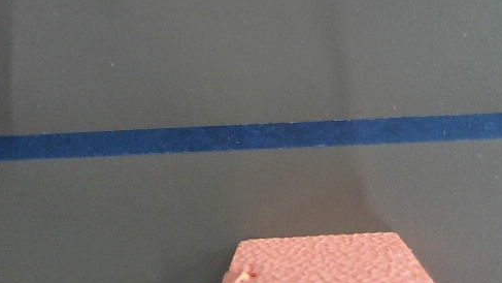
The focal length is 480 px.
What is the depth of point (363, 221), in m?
0.183
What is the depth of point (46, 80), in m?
0.192
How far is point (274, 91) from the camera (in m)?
0.189
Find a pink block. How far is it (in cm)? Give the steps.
Pixel: (344, 276)
Edge pixels: (225, 276), (429, 276)
Span in the image = 429 − 225 = 204 px
Real span ≈ 6.0 cm
Depth = focal length × real span ÷ span in the image = 480 × 6.0 ÷ 204 = 14.1 cm
